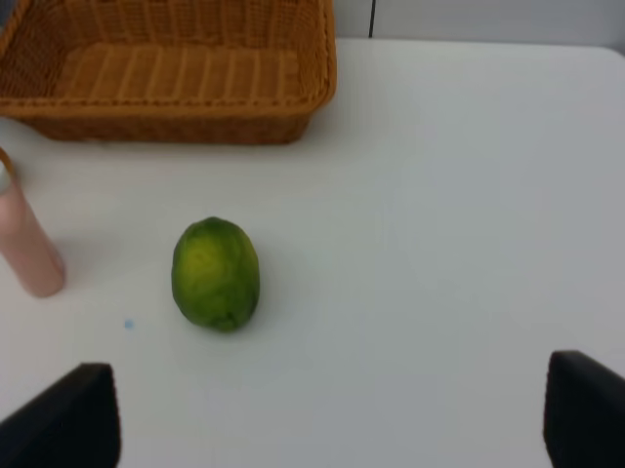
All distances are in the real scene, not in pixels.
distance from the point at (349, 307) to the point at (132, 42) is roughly 384 mm
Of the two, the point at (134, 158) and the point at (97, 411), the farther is the point at (134, 158).
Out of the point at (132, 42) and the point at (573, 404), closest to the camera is the point at (573, 404).
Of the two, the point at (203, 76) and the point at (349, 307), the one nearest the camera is the point at (349, 307).
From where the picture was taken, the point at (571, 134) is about 549 mm away.
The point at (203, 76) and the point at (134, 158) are 125 mm apart.
